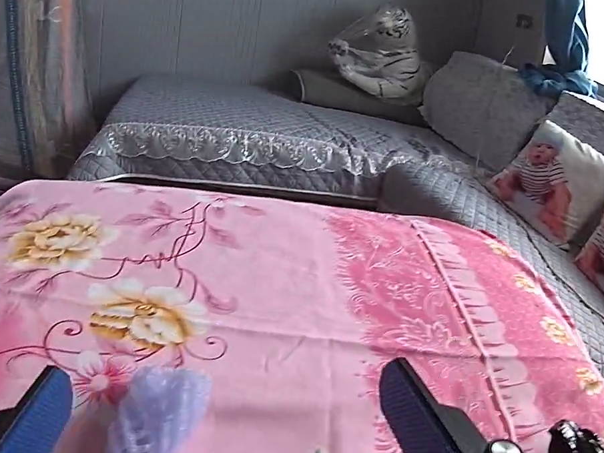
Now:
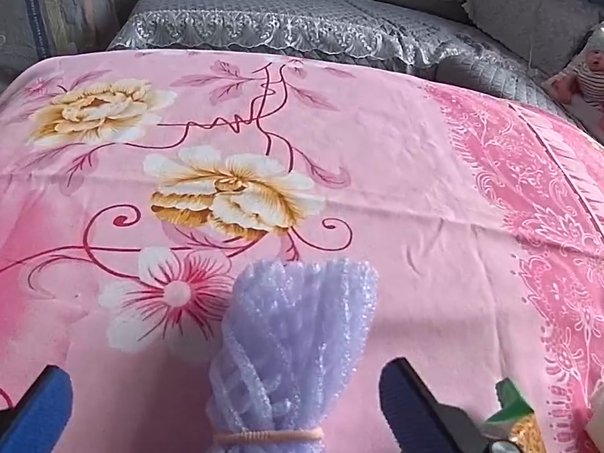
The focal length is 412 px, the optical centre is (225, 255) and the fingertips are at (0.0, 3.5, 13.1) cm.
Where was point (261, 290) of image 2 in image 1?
[144, 384]
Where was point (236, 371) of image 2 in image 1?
[121, 427]
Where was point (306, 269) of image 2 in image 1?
[173, 373]
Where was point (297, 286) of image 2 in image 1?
[167, 383]
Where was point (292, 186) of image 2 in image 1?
[189, 312]
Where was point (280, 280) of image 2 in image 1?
[157, 379]
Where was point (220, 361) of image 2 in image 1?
[115, 422]
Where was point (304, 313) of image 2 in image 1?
[166, 399]
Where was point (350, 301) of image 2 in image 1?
[188, 393]
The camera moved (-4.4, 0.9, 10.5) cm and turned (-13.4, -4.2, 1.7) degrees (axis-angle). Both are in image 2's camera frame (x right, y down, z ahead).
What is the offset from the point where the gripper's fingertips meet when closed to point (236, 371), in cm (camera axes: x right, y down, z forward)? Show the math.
Same point in image 1: (121, 427)
Lens distortion: too large to triangulate
Estimated depth ≈ 13.0 cm
Right of the camera = (x − centre x) × depth ÷ focal length = (236 − 225) × 13.0 ÷ 412 = 0.3 cm
Down from the camera = (y − centre y) × depth ÷ focal length = (371 − 255) × 13.0 ÷ 412 = 3.7 cm
Offset = (right, down, depth) − fingertips = (0.3, 3.7, 13.0) − (0.0, 3.5, 13.1) = (0.3, 0.2, -0.1) cm
Between the fingers? yes
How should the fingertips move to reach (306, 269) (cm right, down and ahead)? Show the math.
Same point in image 1: (173, 373)
Lens distortion: small
With the camera's turn undone = (173, 373) rotated by (13.4, 4.2, -1.7) degrees = (207, 274)
Disparity in x = 207 − 306 = -99 px
Pixels from centre = 207 − 225 = -18 px
Depth = (focal length × move right − pixels from centre × move ahead) ÷ disparity = (412 × (-4.4) − (-18) × 10.5) ÷ (-99) = (-1812.8 − (-189)) ÷ (-99) = -1623.8 ÷ (-99) = 16.4 cm
Right of the camera = (x − centre x) × depth ÷ focal length = (306 − 225) × 16.4 ÷ 412 = 3.2 cm
Down from the camera = (y − centre y) × depth ÷ focal length = (269 − 255) × 16.4 ÷ 412 = 0.6 cm
Offset = (right, down, depth) − fingertips = (3.2, 0.6, 16.4) − (0.0, 3.5, 13.1) = (3.2, -2.9, 3.3) cm
Between the fingers? no
